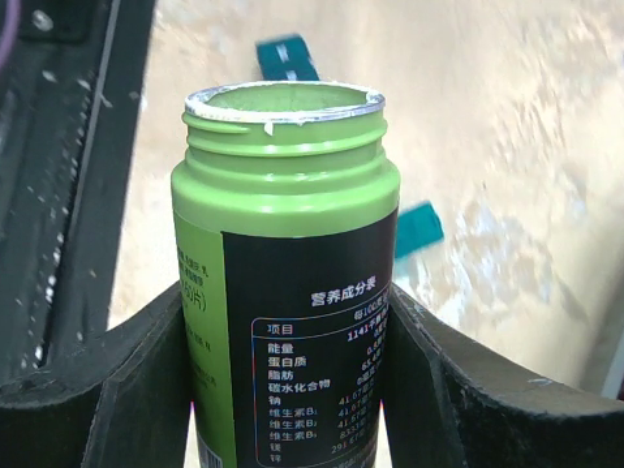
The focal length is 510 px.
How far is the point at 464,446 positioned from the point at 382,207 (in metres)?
0.045

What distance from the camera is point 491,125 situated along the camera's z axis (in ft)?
1.378

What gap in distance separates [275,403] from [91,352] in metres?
0.038

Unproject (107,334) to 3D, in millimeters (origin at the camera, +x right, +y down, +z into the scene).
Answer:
(-40, 20, 98)

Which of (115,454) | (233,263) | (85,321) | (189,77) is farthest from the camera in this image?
(189,77)

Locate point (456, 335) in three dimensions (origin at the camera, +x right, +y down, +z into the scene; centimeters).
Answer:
(2.8, 2.0, 10.2)

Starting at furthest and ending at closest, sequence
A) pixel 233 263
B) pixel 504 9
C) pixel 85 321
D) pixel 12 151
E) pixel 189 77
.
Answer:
1. pixel 504 9
2. pixel 189 77
3. pixel 12 151
4. pixel 85 321
5. pixel 233 263

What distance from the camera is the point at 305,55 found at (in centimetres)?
40.2

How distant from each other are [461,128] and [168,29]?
26.1cm

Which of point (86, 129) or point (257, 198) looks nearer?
point (257, 198)

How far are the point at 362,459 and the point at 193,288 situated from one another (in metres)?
0.059

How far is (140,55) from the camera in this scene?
1.384 feet

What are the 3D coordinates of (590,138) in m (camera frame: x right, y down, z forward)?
(0.227, -0.078, 0.422)

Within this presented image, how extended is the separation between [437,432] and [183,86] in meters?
0.383

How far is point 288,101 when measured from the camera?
119 millimetres

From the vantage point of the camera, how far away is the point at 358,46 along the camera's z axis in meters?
0.438

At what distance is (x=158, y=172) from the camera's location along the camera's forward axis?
387mm

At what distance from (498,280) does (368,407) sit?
0.284 m

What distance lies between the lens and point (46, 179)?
37.4 centimetres

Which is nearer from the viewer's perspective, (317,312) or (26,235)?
(317,312)

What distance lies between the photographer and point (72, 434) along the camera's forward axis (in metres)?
0.060

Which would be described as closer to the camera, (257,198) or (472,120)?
(257,198)

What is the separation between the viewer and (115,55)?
16.56 inches
